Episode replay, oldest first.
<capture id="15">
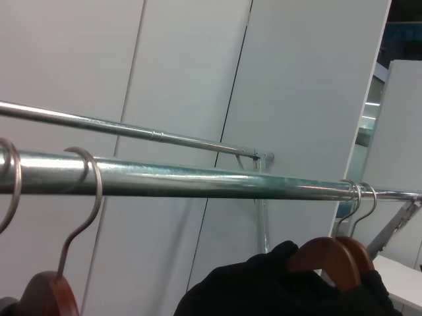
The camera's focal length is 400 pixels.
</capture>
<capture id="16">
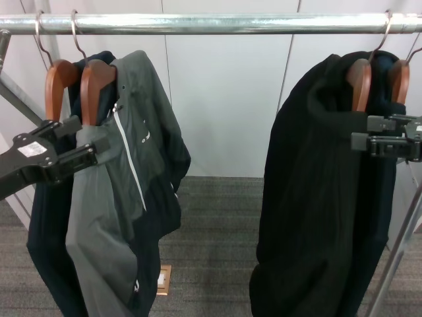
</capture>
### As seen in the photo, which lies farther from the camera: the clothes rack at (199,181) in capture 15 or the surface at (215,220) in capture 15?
I'd go with the surface at (215,220) in capture 15.

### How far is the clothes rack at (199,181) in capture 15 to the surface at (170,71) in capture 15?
The distance is about 80.6 centimeters.

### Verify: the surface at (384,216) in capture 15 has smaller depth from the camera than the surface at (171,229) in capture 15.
no

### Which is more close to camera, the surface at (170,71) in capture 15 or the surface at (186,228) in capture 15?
Looks like the surface at (170,71) in capture 15.

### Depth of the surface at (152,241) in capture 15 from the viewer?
It's roughly 115.9 centimeters from the lens.

